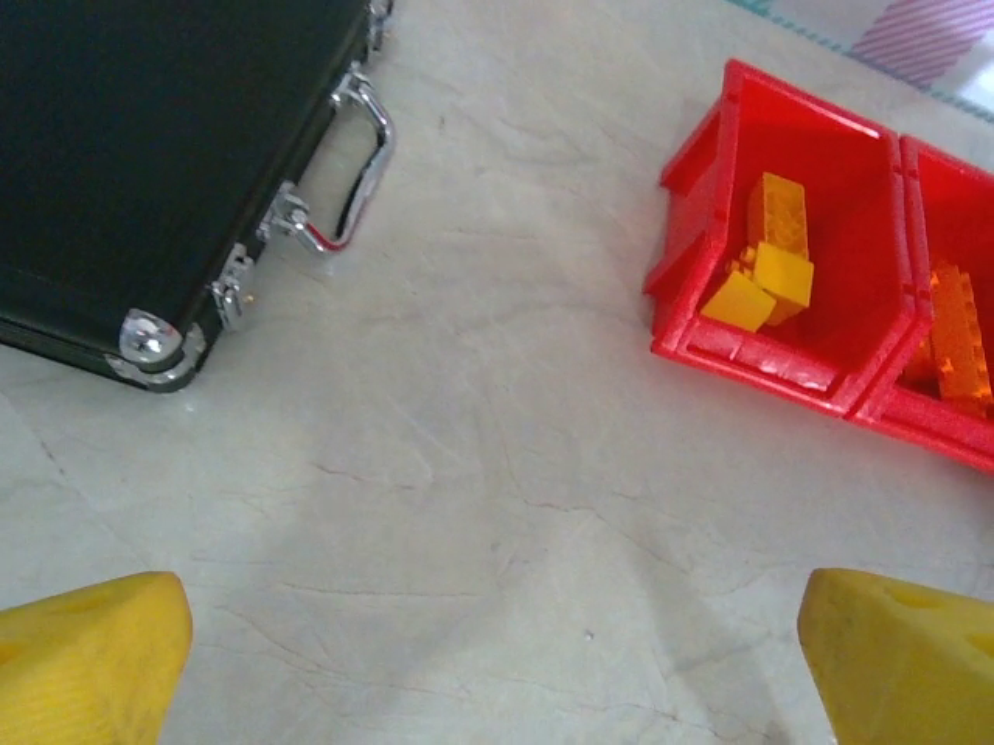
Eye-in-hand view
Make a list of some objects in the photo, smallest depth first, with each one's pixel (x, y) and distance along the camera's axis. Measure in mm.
black briefcase: [152, 151]; 254 mm
red plastic bin: [865, 297]; 340 mm
yellow toy block: [740, 303]; 354 mm
yellow toy block: [788, 277]; 360 mm
orange toy block: [955, 336]; 376 mm
red plastic bin: [949, 200]; 394 mm
yellow toy block: [775, 205]; 397 mm

